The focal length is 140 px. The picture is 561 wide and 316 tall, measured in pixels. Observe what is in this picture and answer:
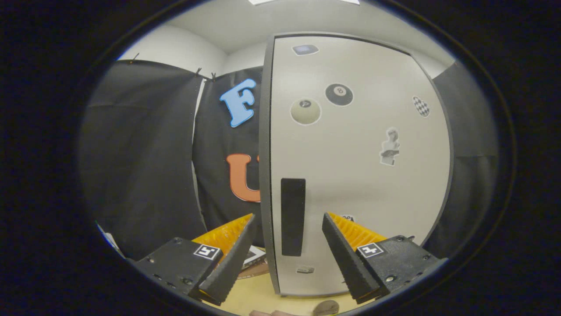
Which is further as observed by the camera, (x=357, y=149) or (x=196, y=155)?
(x=196, y=155)

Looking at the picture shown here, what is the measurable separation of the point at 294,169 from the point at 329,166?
0.056m

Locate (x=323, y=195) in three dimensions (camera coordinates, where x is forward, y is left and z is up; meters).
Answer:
(0.219, -0.064, -0.068)

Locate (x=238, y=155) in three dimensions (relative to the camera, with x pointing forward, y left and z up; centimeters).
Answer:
(77.0, 26.0, 2.8)

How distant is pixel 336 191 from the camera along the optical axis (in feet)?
0.702

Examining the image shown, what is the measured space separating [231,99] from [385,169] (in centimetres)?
92.5

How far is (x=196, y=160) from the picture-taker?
80.5cm

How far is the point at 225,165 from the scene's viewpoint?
2.573ft

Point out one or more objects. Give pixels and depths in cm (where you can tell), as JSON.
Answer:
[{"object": "shoe cabinet door", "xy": [355, 175], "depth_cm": 20.7}, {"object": "light wooden floor", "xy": [263, 294]}]

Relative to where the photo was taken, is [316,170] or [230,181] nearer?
[316,170]

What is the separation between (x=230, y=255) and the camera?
0.217 ft

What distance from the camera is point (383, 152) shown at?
0.196m

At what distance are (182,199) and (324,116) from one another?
3.068 ft

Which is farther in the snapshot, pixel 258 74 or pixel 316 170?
pixel 258 74

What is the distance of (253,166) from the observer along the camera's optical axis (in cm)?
75.9

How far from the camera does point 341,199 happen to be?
0.212 meters

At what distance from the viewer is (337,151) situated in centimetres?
21.4

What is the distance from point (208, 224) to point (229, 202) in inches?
12.57
